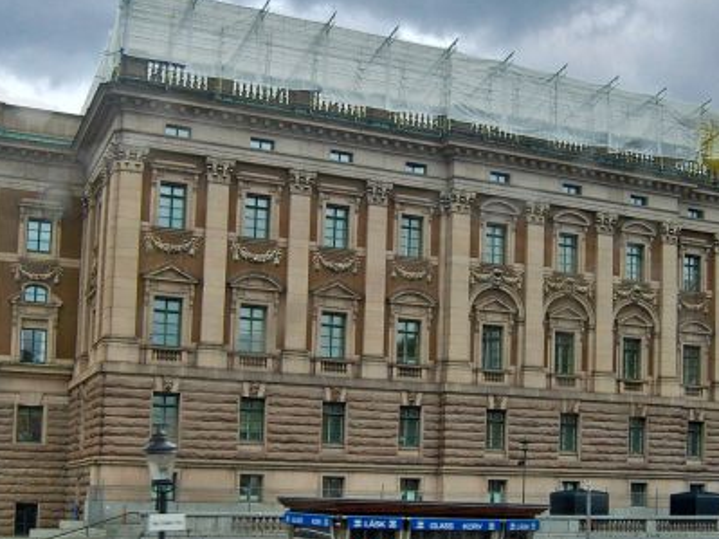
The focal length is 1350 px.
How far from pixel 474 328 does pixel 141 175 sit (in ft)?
51.0

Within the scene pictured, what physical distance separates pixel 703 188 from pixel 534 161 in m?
9.98

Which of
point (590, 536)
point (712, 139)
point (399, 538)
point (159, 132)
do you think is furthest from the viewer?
point (712, 139)

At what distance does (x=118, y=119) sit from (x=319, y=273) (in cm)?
1009

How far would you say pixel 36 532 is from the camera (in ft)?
139

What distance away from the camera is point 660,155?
64.9 m

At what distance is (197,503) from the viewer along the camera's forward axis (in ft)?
168

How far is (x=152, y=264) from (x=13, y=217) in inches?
366

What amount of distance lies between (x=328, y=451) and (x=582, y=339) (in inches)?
525

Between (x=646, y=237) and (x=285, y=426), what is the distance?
19948 millimetres

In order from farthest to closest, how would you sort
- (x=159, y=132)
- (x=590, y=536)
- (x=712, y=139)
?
(x=712, y=139) → (x=159, y=132) → (x=590, y=536)

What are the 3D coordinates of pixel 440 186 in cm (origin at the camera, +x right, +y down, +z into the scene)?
(348, -355, 5773)

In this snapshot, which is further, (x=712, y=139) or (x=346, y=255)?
(x=712, y=139)

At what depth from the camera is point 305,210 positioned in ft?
180

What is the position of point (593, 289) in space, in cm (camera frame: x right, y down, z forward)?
(1055, 89, 6034)

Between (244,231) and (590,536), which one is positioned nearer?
(590,536)

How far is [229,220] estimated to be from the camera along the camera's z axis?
53.9 m

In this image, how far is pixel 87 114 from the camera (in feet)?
185

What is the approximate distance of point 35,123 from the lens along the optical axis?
198 ft

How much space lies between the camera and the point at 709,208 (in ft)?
212

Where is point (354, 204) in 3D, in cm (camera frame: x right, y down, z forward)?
(-22, -270, 5628)

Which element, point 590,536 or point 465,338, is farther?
point 465,338

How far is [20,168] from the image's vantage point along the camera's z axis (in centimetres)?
5894
